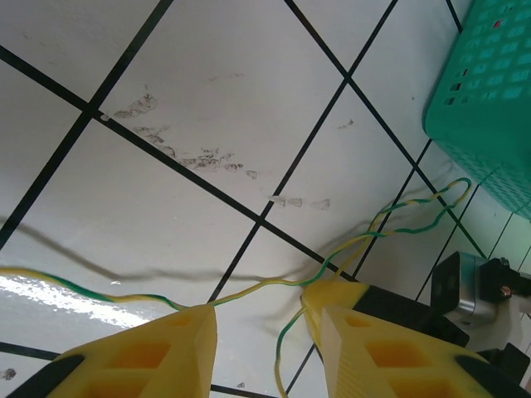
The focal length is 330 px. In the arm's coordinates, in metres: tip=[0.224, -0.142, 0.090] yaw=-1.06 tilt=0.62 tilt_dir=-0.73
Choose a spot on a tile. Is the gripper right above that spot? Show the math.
Tile: pixel (229, 86)
Spot straight below the gripper: (172, 232)
Offset right in the image ≈ 0.032 m
Offset up in the image ≈ 0.069 m
Image right, in the arm's axes = (cos(yaw), sin(yaw)) = (cos(-1.06), sin(-1.06)) = (0.489, -0.872)
Image up, in the arm's axes = (-sin(yaw), cos(yaw)) = (0.872, 0.489)
Move = offset right · image right + offset up · image up = 0.032 · (0.489, -0.872) + 0.069 · (0.872, 0.489) = (0.076, 0.006) m
Target = tip + move = (0.224, -0.142) + (0.076, 0.006) = (0.300, -0.136) m
Length of the move = √(0.076² + 0.006²) = 0.076 m
Lined up (within 0.02 m)? 0.076 ≥ 0.02, so no
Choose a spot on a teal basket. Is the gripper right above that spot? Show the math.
Teal basket: pixel (478, 111)
Spot straight below the gripper: (172, 232)
Offset right in the image ≈ 0.178 m
Offset up in the image ≈ 0.057 m
Image right, in the arm's axes = (cos(yaw), sin(yaw)) = (cos(-1.06), sin(-1.06)) = (0.489, -0.872)
Image up, in the arm's axes = (-sin(yaw), cos(yaw)) = (0.872, 0.489)
Move = offset right · image right + offset up · image up = 0.178 · (0.489, -0.872) + 0.057 · (0.872, 0.489) = (0.137, -0.127) m
Target = tip + move = (0.224, -0.142) + (0.137, -0.127) = (0.361, -0.269) m
Length of the move = √(0.137² + (-0.127)²) = 0.187 m
Lined up (within 0.02 m)? 0.187 ≥ 0.02, so no
